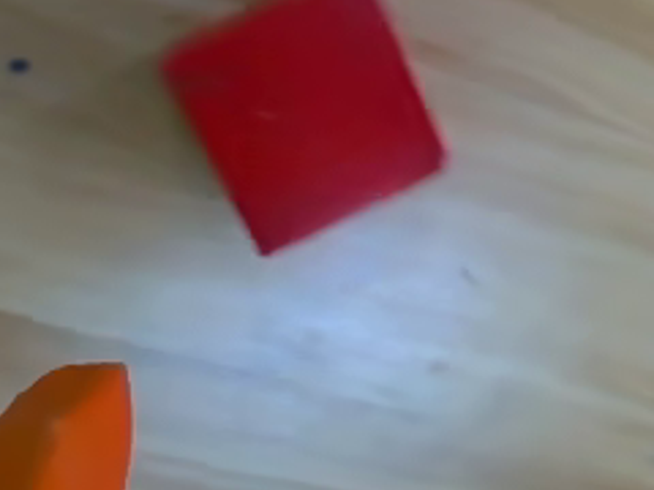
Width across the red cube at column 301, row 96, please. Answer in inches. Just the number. 1.5
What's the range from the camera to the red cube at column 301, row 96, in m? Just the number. 0.192
